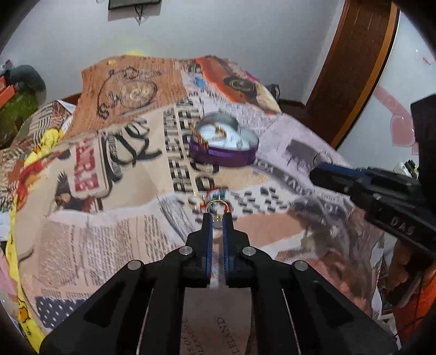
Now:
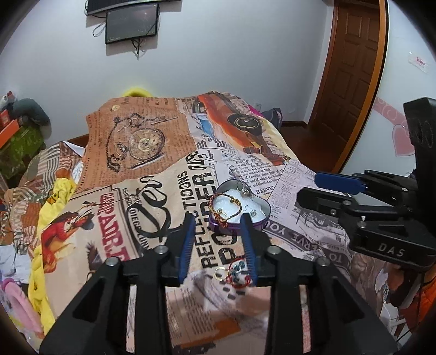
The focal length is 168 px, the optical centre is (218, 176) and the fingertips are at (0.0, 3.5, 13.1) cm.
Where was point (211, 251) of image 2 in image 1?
[187, 176]
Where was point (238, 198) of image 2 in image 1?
[223, 127]
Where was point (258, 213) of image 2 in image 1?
[245, 145]
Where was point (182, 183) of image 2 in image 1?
[167, 117]
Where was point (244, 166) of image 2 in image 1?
[234, 109]
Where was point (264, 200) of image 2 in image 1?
[252, 134]
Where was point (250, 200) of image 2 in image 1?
[237, 133]
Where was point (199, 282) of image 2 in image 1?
[167, 207]
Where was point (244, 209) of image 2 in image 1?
[229, 139]
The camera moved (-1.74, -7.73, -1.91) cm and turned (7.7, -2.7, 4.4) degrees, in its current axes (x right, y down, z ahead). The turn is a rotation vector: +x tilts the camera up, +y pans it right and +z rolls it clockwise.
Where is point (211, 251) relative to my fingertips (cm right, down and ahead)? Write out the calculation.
In image 1: (187, 176)
Lens distortion: too large to triangulate
Estimated depth: about 22.3 cm
Right of the camera: about -1.0 cm
Down from the camera: about 10.8 cm
From the fingertips = (right, down, depth) - fingertips = (-1.0, 10.8, 22.3) - (0.0, 3.5, 13.1) = (-1.0, 7.3, 9.2) cm
Would closing now pinch that exact spot? no
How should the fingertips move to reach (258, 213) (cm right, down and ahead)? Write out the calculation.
In image 1: (245, 145)
Lens distortion: small
With the camera's turn undone = (245, 145) rotated by (-7.7, 2.7, -4.4) degrees = (251, 165)
Disparity in y = 165 - 213 = -48 px
Pixels from centre = 165 - 176 = -11 px
Depth = (focal length * move down - pixels from centre * move ahead) / disparity = (168 * (-7.73) - (-11) * (-1.91)) / (-48) = (-1298.64 - 21.01) / (-48) = -1319.65 / (-48) = 27.5 cm
Right of the camera: about 6.9 cm
Down from the camera: about 6.4 cm
From the fingertips = (right, down, depth) - fingertips = (6.9, 6.4, 27.5) - (0.0, 3.5, 13.1) = (6.9, 2.9, 14.4) cm
Would closing now pinch that exact spot? no
